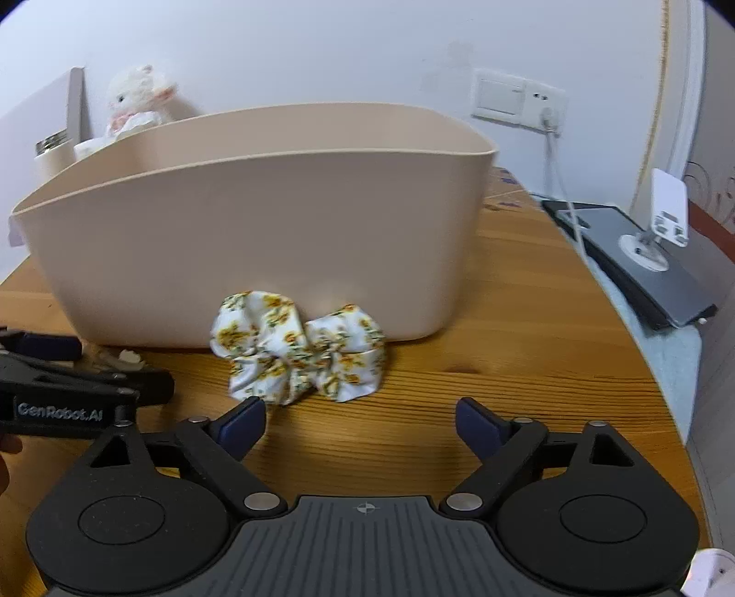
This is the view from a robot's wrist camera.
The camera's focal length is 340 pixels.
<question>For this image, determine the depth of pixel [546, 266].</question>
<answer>28 centimetres</answer>
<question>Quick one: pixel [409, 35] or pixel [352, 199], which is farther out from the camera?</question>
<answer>pixel [409, 35]</answer>
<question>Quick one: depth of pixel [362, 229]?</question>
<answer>14 centimetres</answer>
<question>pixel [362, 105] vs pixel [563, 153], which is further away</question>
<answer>pixel [563, 153]</answer>
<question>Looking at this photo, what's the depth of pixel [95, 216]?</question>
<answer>11 centimetres</answer>
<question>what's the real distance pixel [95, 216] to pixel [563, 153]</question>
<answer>67 centimetres</answer>
